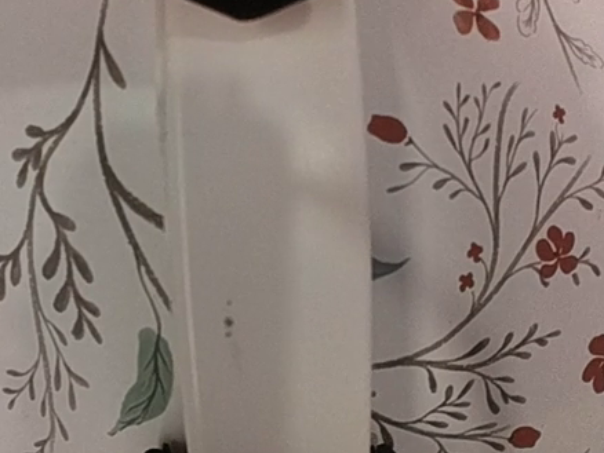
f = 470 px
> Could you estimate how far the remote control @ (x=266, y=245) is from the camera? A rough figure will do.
roughly 6 centimetres
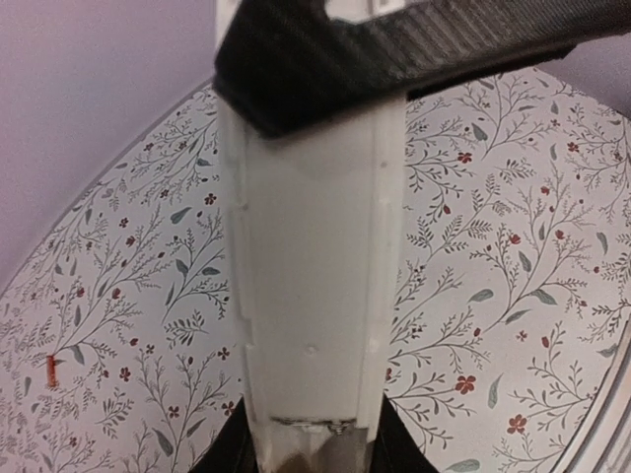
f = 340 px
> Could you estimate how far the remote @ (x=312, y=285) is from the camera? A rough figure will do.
roughly 5 centimetres
